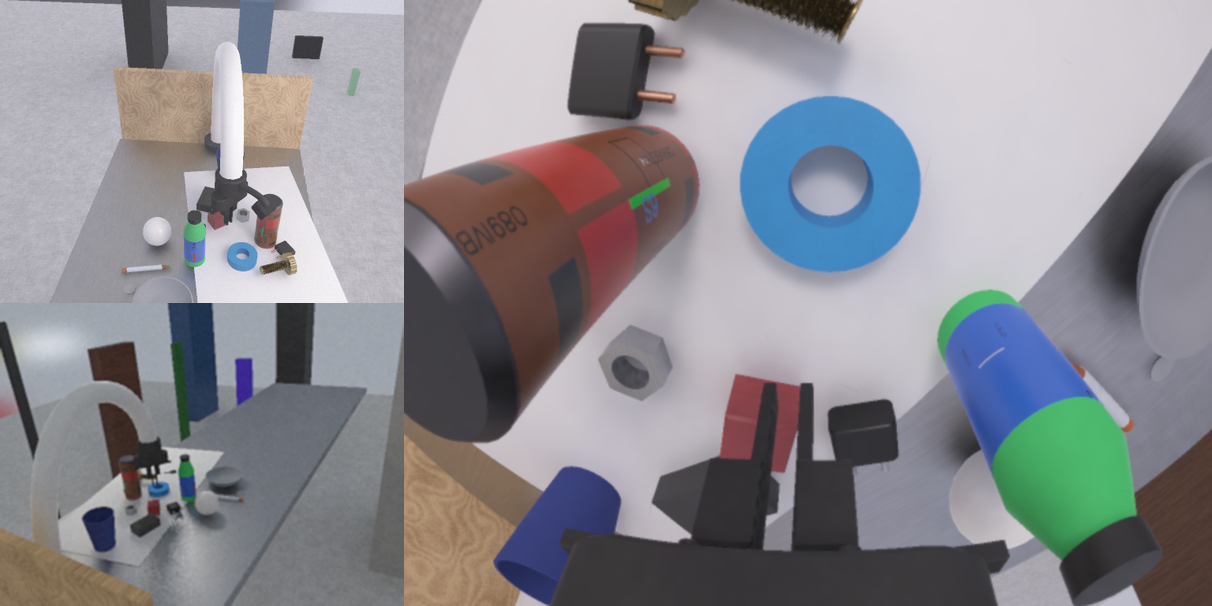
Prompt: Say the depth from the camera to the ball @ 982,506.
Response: 195 mm

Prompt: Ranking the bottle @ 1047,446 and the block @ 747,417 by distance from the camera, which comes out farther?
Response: the block

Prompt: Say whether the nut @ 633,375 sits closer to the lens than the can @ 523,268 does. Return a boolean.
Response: false

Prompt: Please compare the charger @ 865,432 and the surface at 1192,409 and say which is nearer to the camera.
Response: the charger @ 865,432

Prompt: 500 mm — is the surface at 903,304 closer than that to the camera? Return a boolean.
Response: true

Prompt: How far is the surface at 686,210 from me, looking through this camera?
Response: 153 mm

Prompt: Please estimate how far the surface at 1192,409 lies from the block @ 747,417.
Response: 359 mm

